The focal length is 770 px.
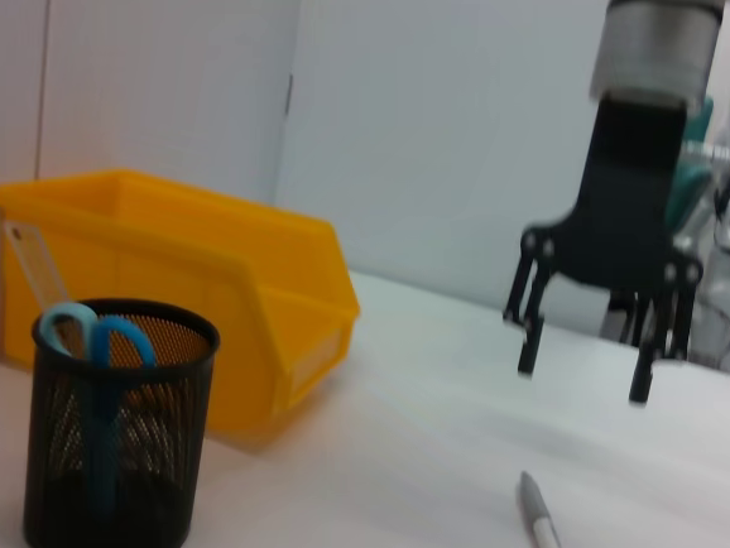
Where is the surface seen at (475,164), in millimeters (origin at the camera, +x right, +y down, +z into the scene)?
(121, -120, 846)

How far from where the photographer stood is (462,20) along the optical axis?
815mm

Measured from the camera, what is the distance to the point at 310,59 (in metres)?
0.872

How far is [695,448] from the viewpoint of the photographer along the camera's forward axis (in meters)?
0.606

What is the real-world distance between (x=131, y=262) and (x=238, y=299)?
0.073 m

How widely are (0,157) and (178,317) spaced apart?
19.3 cm

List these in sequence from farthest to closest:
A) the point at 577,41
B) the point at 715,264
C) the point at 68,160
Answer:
1. the point at 715,264
2. the point at 577,41
3. the point at 68,160

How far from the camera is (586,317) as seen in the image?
2.786 ft

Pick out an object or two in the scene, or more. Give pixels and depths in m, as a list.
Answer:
- pen holder (119, 445): 0.335 m
- yellow bin (258, 320): 0.451 m

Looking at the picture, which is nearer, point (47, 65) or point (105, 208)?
point (47, 65)

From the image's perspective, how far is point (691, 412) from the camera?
67.8 centimetres

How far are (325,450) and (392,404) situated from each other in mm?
96

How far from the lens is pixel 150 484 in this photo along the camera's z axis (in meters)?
0.349

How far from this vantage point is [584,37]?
2.575 feet

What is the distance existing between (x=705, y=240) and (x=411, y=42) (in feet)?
4.937

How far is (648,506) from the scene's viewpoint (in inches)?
19.93

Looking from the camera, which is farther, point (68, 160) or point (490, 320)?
point (490, 320)

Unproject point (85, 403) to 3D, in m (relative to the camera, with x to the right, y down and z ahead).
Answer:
(-0.118, 0.055, 0.326)
